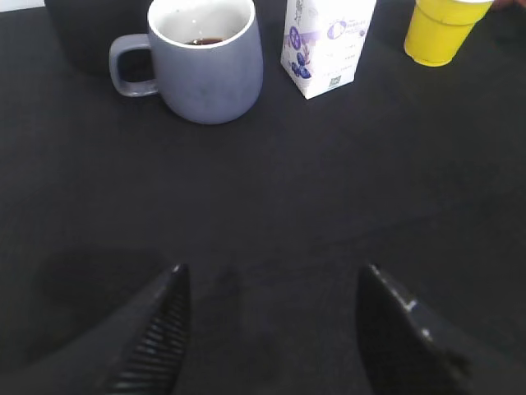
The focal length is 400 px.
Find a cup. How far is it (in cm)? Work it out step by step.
Pixel: (205, 78)
Edge pixels: (108, 62), (263, 62)
Apparent size = 263 - 108 = 155 px
True size ≈ 11.7 cm
Depth = focal length * true size / apparent size = 400 * 11.7 / 155 = 30.2 cm
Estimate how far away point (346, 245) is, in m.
0.286
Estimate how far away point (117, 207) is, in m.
0.300
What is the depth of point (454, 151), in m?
0.330
